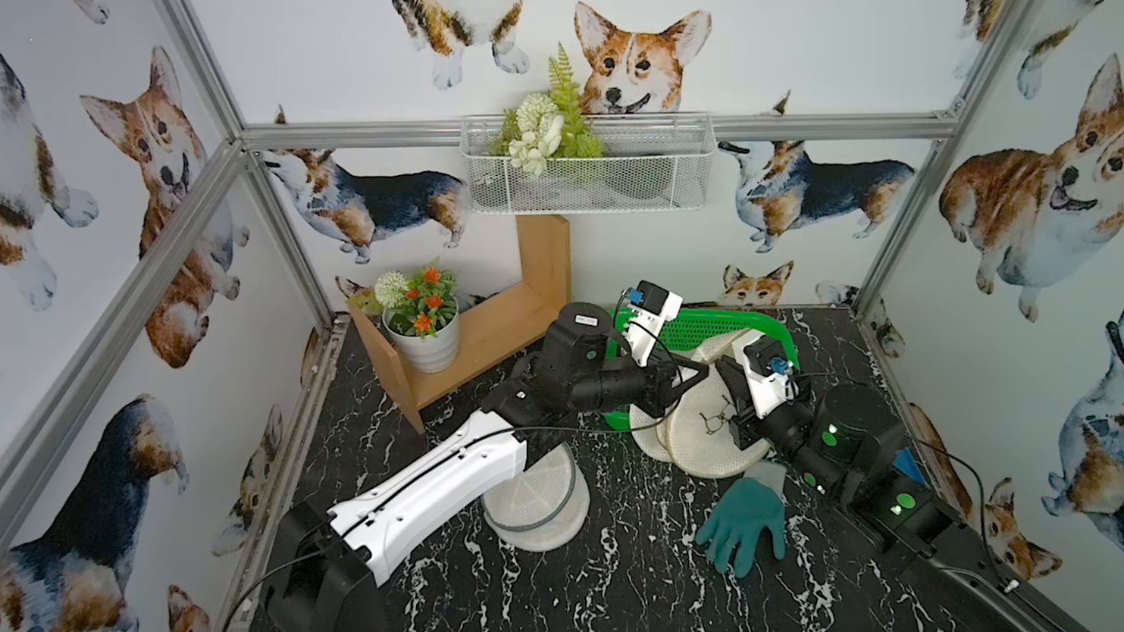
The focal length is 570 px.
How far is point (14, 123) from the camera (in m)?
0.565
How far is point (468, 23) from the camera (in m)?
0.840
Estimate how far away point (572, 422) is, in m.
0.594
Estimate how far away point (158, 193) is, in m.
0.766
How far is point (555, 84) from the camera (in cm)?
77.3
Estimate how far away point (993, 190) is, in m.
0.904
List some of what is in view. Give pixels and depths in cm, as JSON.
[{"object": "artificial flower plant in pot", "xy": [420, 311], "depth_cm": 94.2}, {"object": "white plant pot", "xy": [436, 352], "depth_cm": 99.1}, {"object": "artificial fern and white flowers", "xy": [542, 128], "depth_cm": 80.4}, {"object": "teal rubber glove", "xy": [752, 504], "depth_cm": 95.2}, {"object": "wooden shelf stand", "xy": [546, 263], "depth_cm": 106.0}]
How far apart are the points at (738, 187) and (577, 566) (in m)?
0.738
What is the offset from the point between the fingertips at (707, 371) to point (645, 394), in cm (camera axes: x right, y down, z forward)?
-8.4, 2.5, -5.6
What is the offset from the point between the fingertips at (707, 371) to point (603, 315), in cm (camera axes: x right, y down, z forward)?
-13.5, -6.1, -11.3
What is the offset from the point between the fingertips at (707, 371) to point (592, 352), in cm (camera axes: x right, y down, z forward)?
-14.7, -2.2, -12.7
